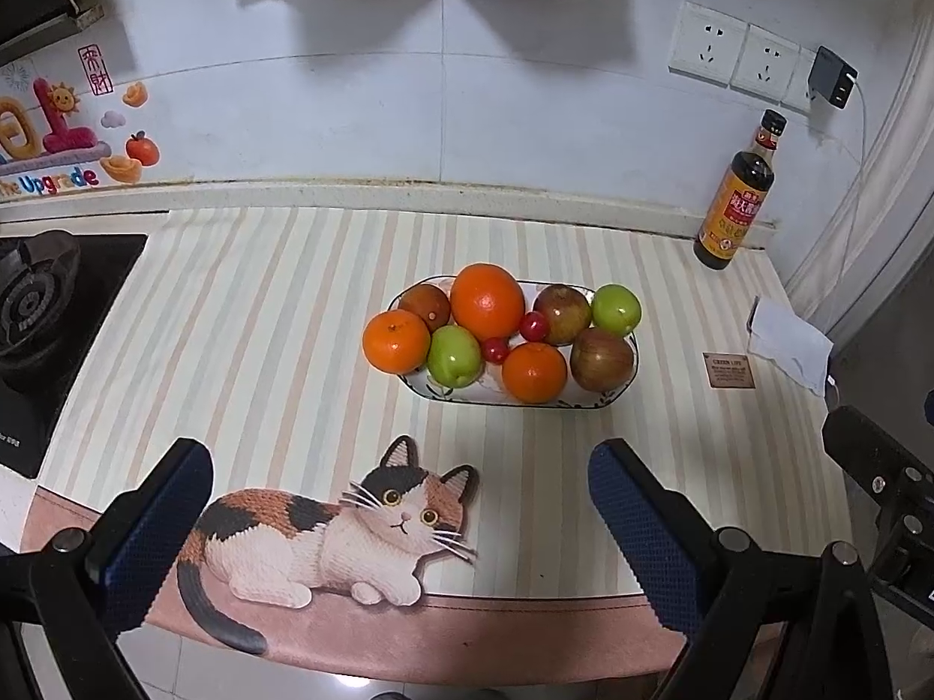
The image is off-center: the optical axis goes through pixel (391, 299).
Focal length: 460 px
Suppose the camera sits at the origin with axes x right, y forward, z up. Where, in centimetres, is the small brown card?
=> (40.1, 44.8, -7.8)
Along the camera axes (x right, y forward, z up), how far is the soy sauce bottle from the camera in each direction? Give signed values in centimetres.
=> (43.1, 43.5, 15.5)
